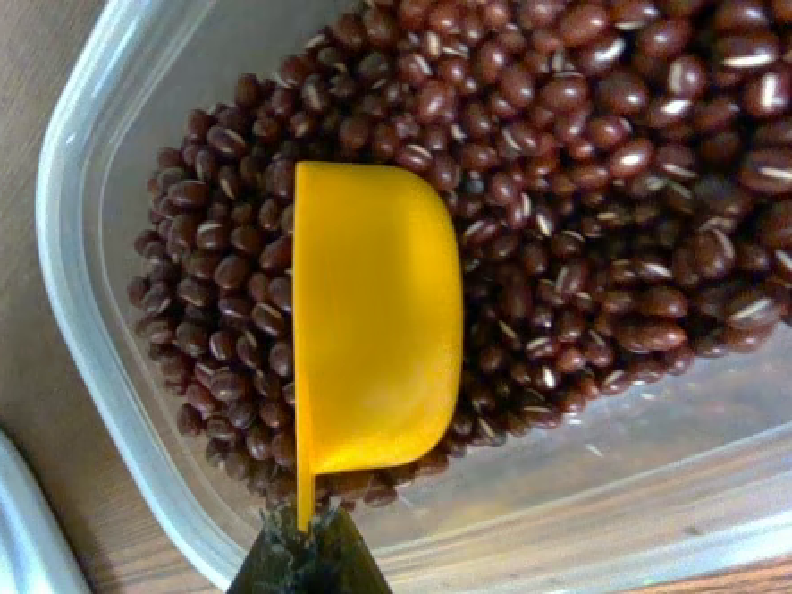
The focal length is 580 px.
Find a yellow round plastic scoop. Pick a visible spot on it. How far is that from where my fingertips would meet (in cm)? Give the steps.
Where the fingertips would meet: pixel (317, 534), depth ≈ 9.5 cm
Yellow round plastic scoop: pixel (378, 280), depth ≈ 9.5 cm
Ahead = object depth − fingertip depth = 9.5 − 9.5 = 0.0 cm
Right of the fingertips ≈ 1.0 cm
Down from the fingertips ≈ -4.2 cm
Distance = √(ahead² + right² + down²) = √(0.0² + 1.0² + (-4.2)²) = 4.3 cm
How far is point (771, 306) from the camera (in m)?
0.08
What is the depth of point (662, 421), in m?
0.13
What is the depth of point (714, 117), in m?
0.09
